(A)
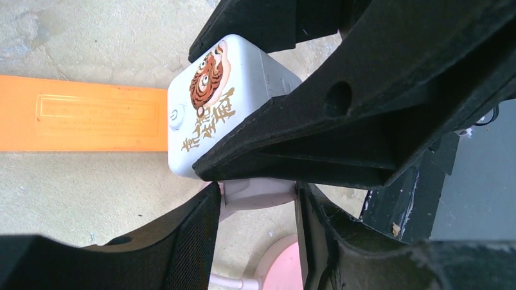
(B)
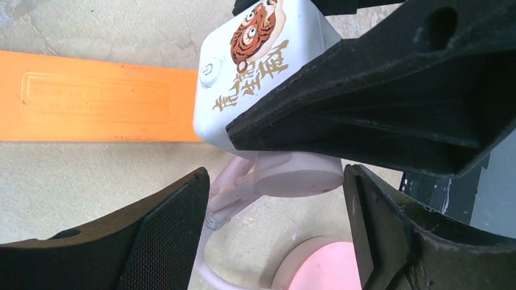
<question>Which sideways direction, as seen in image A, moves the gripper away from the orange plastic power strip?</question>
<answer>Right.</answer>
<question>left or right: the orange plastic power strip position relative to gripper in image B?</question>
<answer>Left.</answer>
